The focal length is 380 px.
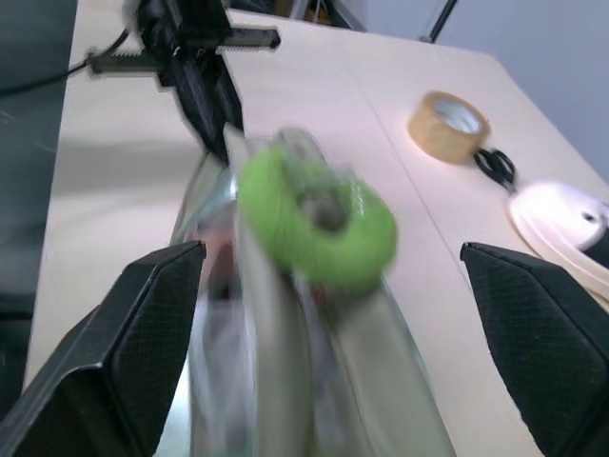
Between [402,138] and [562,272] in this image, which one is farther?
[402,138]

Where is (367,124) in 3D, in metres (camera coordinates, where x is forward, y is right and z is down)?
(0.519, 0.094, -0.144)

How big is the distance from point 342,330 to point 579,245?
1.388ft

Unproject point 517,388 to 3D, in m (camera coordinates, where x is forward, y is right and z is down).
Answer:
(0.077, 0.045, 0.033)

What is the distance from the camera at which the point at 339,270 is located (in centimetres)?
13.2

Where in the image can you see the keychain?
[320, 218]

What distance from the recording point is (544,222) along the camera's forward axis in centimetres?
44.6

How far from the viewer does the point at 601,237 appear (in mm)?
420

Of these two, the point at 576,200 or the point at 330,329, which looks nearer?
the point at 330,329

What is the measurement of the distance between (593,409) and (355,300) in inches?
3.36

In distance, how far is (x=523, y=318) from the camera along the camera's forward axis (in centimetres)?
7.5

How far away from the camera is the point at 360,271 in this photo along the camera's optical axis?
132 millimetres

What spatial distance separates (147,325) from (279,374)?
6.0 centimetres

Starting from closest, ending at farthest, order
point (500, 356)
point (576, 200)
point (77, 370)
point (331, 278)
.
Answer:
point (77, 370) < point (500, 356) < point (331, 278) < point (576, 200)

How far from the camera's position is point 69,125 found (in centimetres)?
37.0

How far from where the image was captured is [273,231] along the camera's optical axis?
129 mm

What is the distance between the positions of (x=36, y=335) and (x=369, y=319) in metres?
0.24

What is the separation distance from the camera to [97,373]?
2.20 inches
